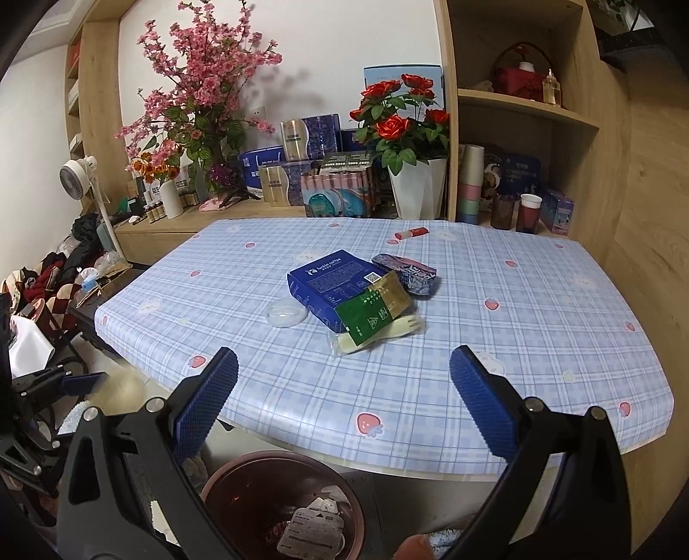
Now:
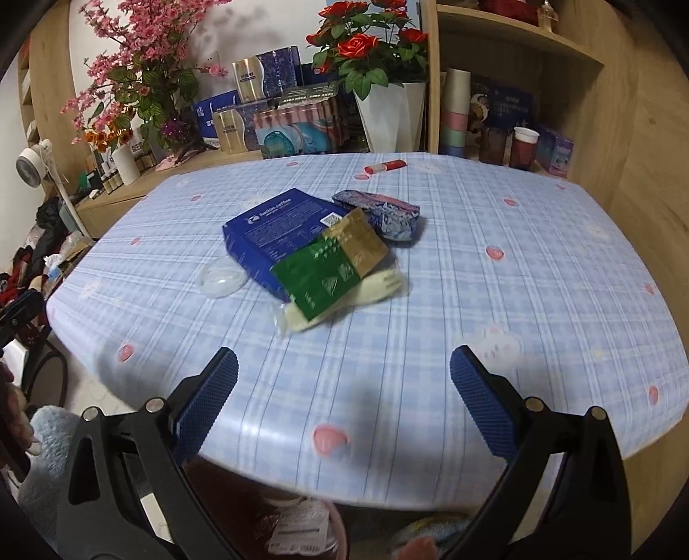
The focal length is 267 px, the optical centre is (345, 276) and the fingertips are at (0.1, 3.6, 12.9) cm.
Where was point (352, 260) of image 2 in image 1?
[387, 306]
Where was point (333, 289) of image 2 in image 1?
[375, 325]
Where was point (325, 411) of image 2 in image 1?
[365, 405]
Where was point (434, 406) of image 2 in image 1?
[439, 403]
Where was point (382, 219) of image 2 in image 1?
[409, 279]
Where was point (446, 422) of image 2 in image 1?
[447, 414]
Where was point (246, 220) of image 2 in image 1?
[306, 272]
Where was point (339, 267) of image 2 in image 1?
[379, 310]
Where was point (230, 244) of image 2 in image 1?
[295, 289]
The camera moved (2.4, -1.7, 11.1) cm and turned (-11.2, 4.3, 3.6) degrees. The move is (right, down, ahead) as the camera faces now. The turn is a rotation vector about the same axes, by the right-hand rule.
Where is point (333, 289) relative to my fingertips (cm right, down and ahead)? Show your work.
In image 1: (375, 325)
Lens distortion: small
Without the rotation = (375, 325) rotated by (11.2, -4.3, -3.6) degrees = (356, 271)
Shift in x = 356 - 333 = 23 px
Pixels from centre = 356 - 345 = 11 px
Depth = (focal length * move right - pixels from centre * move ahead) / shift = (267 * 2.4 - 11 * 11.1) / 23 = (640.8 - 122.1) / 23 = 518.7 / 23 = 22.6 cm
Right of the camera = (x - centre x) * depth / focal length = (333 - 345) * 22.6 / 267 = -1.0 cm
Down from the camera = (y - centre y) * depth / focal length = (289 - 276) * 22.6 / 267 = 1.1 cm
From the fingertips = (right, down, depth) - fingertips = (-1.0, 1.1, 22.6) - (0.1, 3.6, 12.9) = (-1.1, -2.5, 9.7) cm
Is that point where the fingertips would close? no
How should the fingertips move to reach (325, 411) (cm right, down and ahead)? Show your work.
In image 1: (365, 405)
Lens distortion: small
Without the rotation = (365, 405) rotated by (11.2, -4.3, -3.6) degrees = (350, 344)
Shift in y = 344 - 411 = -67 px
Pixels from centre = 344 - 276 = 68 px
Depth = (focal length * move down - pixels from centre * move ahead) / shift = (267 * (-1.7) - 68 * 11.1) / (-67) = (-453.9 - 754.8) / (-67) = -1208.7 / (-67) = 18.0 cm
Right of the camera ≈ -1.5 cm
Down from the camera ≈ 10.0 cm
From the fingertips = (right, down, depth) - fingertips = (-1.5, 10.0, 18.0) - (0.1, 3.6, 12.9) = (-1.6, 6.4, 5.1) cm
Is that point where the fingertips would close? no
